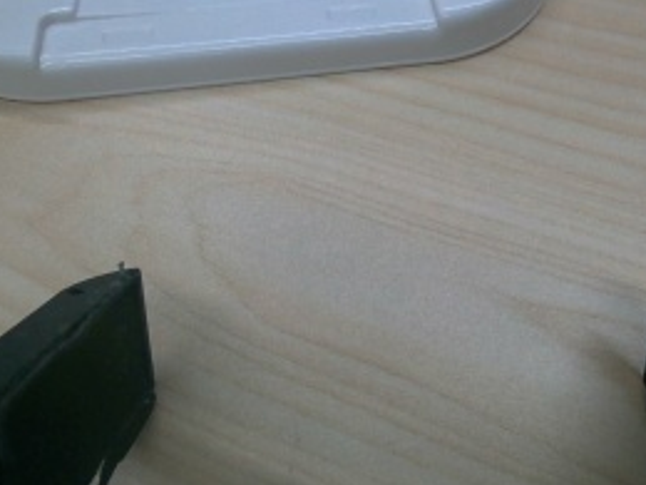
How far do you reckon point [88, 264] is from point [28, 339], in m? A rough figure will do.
0.05

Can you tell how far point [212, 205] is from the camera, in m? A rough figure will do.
0.12

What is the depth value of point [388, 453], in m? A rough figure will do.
0.09

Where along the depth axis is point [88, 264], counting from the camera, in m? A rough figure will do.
0.11

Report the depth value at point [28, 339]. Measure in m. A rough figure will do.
0.07

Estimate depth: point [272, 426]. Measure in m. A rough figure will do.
0.09

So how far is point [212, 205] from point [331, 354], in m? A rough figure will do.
0.04

